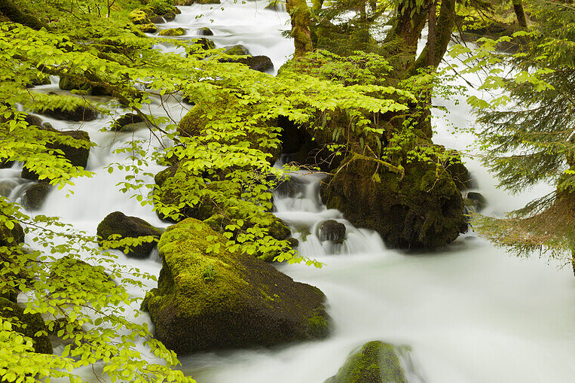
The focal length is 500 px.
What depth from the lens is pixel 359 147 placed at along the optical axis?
9590 millimetres

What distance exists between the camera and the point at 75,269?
440cm

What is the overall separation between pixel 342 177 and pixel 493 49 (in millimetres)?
4283

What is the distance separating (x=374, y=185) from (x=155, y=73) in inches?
279

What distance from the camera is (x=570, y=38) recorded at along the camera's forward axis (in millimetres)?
6255

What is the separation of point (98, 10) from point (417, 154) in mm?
5799

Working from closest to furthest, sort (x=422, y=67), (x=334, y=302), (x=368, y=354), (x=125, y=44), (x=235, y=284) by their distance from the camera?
(x=125, y=44) < (x=368, y=354) < (x=235, y=284) < (x=334, y=302) < (x=422, y=67)

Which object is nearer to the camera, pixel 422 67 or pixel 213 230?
pixel 213 230

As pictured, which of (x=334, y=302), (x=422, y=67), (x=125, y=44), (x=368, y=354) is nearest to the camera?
(x=125, y=44)

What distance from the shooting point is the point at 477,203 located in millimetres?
11555

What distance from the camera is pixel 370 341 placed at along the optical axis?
5438 mm

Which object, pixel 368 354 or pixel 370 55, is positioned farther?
pixel 370 55

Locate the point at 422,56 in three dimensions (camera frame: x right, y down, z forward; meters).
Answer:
(2.56, -2.59, 9.73)

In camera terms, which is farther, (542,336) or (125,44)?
(542,336)

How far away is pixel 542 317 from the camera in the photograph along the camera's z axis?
7445mm

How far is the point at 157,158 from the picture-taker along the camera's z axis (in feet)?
15.8

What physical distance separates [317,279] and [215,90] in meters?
5.25

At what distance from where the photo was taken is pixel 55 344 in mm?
6132

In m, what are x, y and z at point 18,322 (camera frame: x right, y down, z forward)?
(-2.57, 1.25, 4.70)

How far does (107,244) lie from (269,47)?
1456cm

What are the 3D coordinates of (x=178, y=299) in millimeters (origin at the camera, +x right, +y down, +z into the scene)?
(-1340, 1316, 6121)

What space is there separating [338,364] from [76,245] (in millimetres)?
5503

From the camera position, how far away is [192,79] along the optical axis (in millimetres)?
3962
